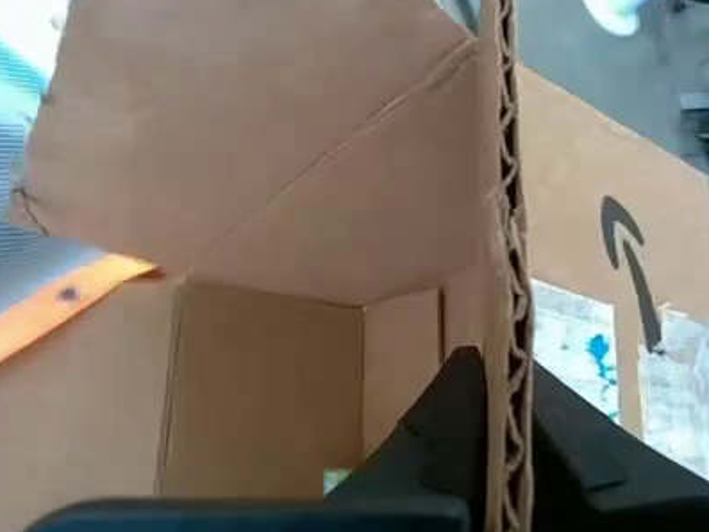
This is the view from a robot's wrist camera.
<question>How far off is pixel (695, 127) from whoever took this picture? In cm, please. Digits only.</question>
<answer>236.1</answer>
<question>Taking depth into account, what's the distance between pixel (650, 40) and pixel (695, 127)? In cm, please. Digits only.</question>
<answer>44.1</answer>
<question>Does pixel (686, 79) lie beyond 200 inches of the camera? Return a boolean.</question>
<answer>false</answer>
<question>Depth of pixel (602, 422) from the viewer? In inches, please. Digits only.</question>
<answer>2.8</answer>
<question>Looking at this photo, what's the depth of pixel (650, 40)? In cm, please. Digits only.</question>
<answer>243.1</answer>
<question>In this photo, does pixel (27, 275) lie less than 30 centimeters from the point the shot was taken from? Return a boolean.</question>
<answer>false</answer>
